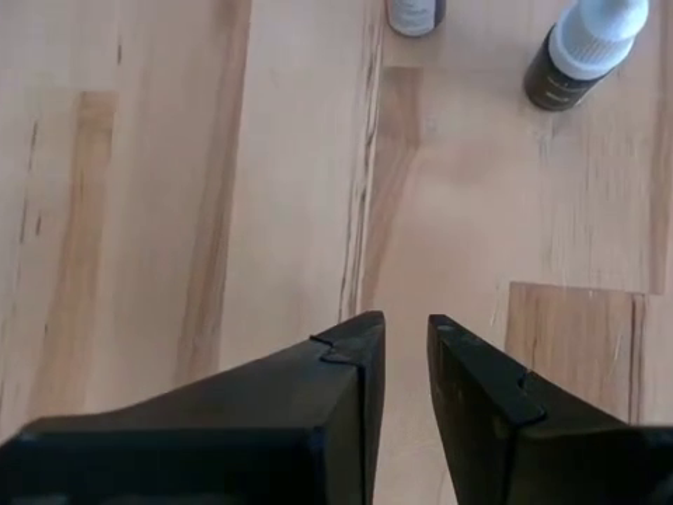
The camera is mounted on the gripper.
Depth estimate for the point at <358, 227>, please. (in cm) Approx. 13.6 cm.
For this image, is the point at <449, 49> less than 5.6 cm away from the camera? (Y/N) N.
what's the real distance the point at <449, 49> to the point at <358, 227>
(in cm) Approx. 6.0 cm.
